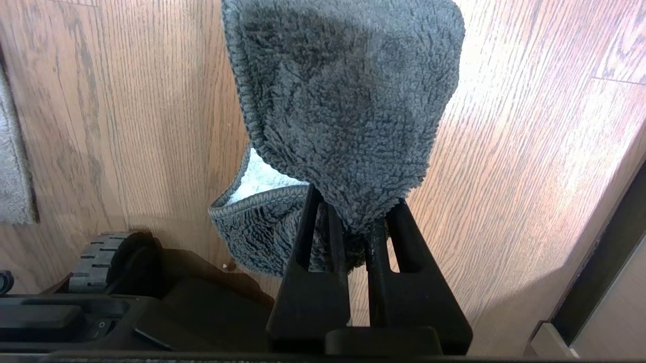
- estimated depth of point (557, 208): 49.3 cm
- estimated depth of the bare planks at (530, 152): 46.0 cm
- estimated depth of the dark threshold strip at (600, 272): 49.6 cm
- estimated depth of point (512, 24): 39.6 cm
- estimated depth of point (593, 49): 40.1 cm
